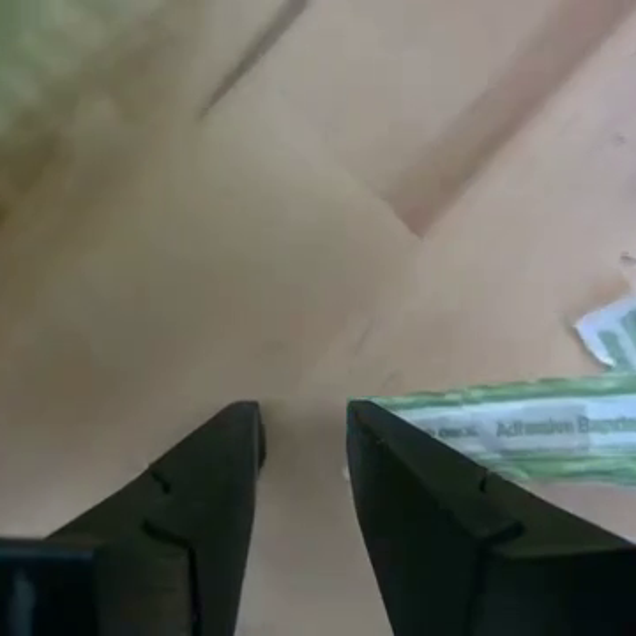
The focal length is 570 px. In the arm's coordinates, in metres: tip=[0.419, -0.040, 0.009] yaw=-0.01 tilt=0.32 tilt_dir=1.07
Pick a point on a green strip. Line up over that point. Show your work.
Green strip: pixel (553, 424)
Going straight down, the gripper lands at: (291, 423)
Offset right in the picture: about 0.048 m
Offset up in the picture: about -0.001 m
Picture right, in the arm's axes = (cos(yaw), sin(yaw)) = (cos(-0.01), sin(-0.01)) = (1.000, -0.010)
Picture up, in the arm's axes = (-sin(yaw), cos(yaw)) = (0.010, 1.000)
Move = offset right * picture right + offset up * picture up = 0.048 * (1.000, -0.010) + (-0.001) * (0.010, 1.000) = (0.048, -0.001) m
Goal = tip + move = (0.419, -0.040) + (0.048, -0.001) = (0.467, -0.041) m
Distance to move = sqrt(0.048^2 + (-0.001)^2) = 0.048 m
Lined up before moving (within 0.02 m)? 0.048 >= 0.02, so no
